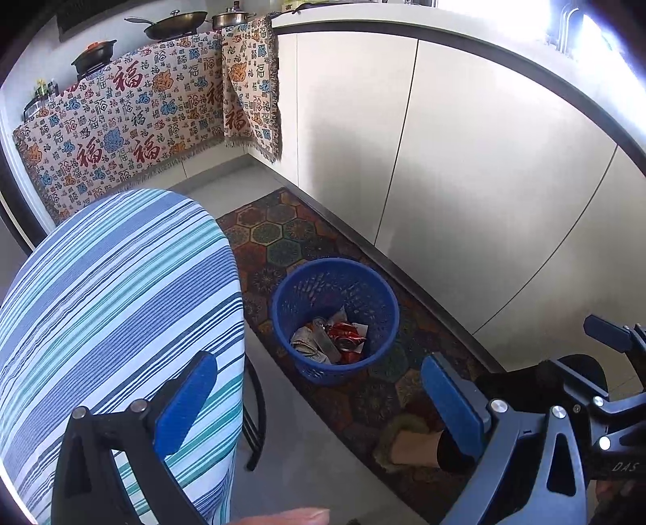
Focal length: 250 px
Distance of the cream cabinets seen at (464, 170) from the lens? About 42.3 centimeters.
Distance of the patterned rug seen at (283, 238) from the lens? About 96.2 centimeters.
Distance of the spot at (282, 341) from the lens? About 47.7 centimeters.
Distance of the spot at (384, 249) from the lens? About 78.3 centimeters.
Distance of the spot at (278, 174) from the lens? About 111.3 centimeters.
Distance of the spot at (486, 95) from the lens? About 28.4 centimeters.
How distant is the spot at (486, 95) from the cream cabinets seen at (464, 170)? About 17.7 centimeters.
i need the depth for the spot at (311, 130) About 73.4 centimeters.
